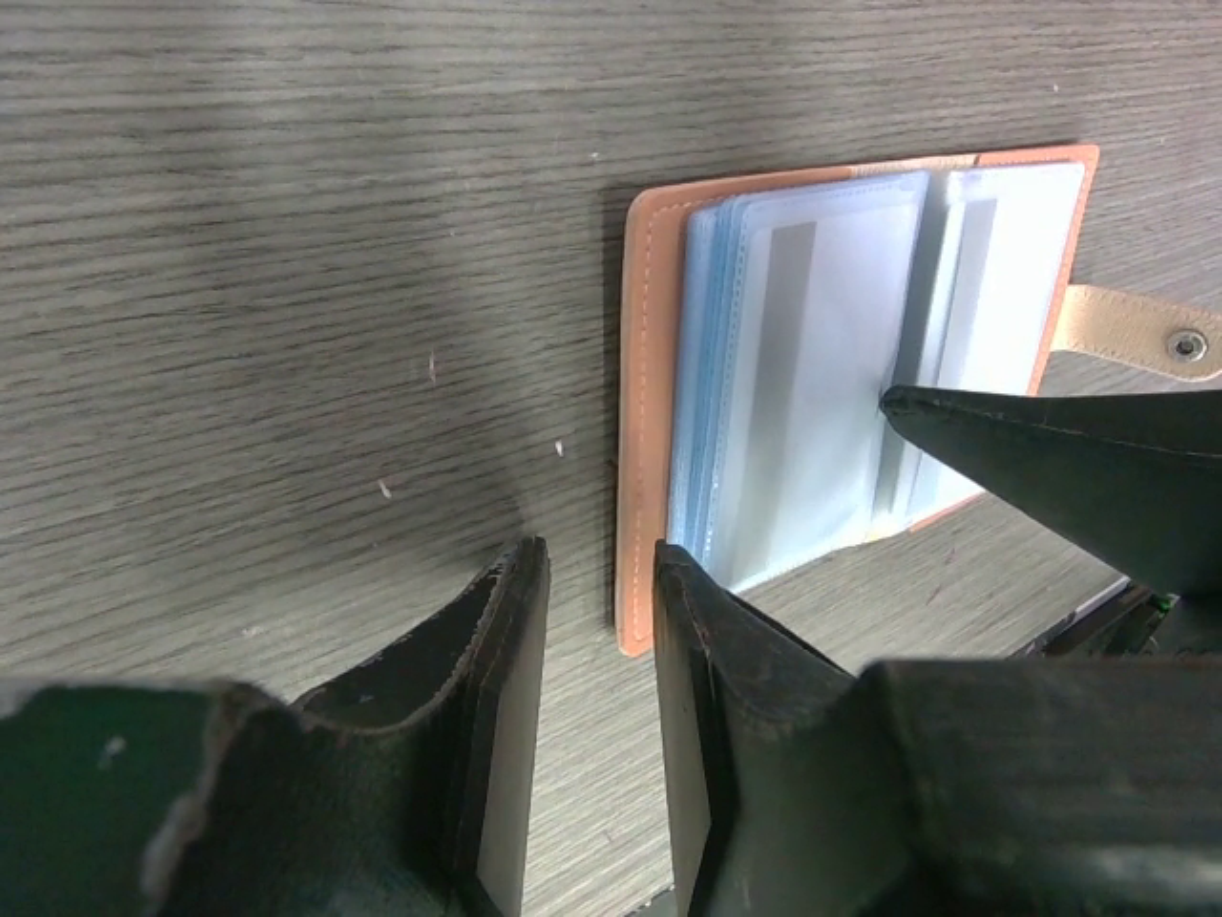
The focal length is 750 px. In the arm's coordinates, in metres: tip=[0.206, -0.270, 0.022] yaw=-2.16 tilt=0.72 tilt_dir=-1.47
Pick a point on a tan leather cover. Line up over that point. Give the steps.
Tan leather cover: pixel (659, 211)
Spot straight below the gripper: (569, 532)
Error right in the image ≈ 0.018 m
Error up in the image ≈ 0.064 m
Image right, in the arm's axes = (cos(yaw), sin(yaw)) = (cos(-2.16), sin(-2.16)) = (-0.556, -0.831)
Image up, in the arm's axes = (-sin(yaw), cos(yaw)) = (0.831, -0.556)
Move = error right × image right + error up × image up = 0.018 × (-0.556, -0.831) + 0.064 × (0.831, -0.556) = (0.043, -0.051) m
Goal = tip + move = (0.206, -0.270) + (0.043, -0.051) = (0.249, -0.321) m
Distance to move = √(0.043² + (-0.051)²) = 0.067 m
Lined up to begin with (within 0.02 m)? 0.067 ≥ 0.02, so no
